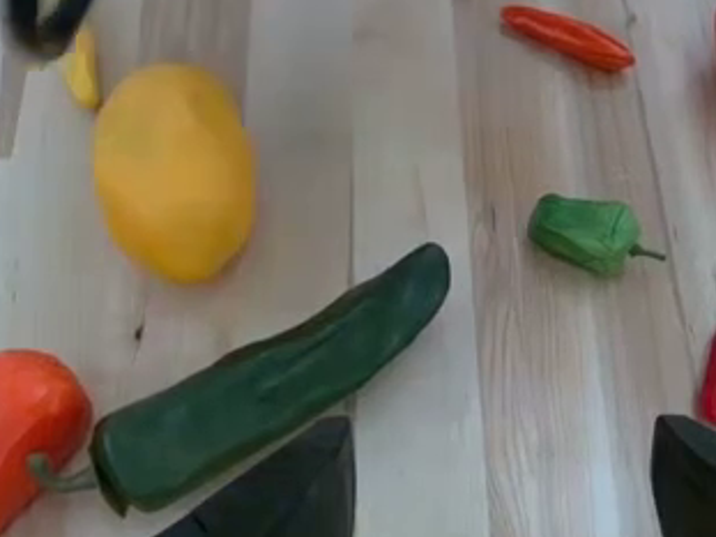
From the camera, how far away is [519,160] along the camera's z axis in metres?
0.298

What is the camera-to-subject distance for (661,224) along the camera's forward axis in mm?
282

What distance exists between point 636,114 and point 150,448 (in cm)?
22.6

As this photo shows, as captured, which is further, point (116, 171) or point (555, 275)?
point (555, 275)

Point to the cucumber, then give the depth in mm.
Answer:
(268, 388), 233 mm

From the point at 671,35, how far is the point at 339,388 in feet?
0.709

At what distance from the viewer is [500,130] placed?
11.98 inches

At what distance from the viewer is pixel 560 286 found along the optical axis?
27.4cm

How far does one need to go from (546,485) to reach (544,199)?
10.3 cm

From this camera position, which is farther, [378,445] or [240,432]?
[378,445]

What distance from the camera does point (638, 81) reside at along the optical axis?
311 millimetres

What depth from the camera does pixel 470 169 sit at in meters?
0.297

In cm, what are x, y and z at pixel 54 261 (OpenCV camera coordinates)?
(-11.1, -0.2, 29.0)

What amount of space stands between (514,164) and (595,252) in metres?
0.057

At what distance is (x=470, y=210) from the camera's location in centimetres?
28.9

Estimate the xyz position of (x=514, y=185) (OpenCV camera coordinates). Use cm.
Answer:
(6.2, -3.2, 29.3)

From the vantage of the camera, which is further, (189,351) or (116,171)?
(189,351)

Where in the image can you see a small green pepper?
(585,233)

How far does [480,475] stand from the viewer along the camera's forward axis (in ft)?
0.807
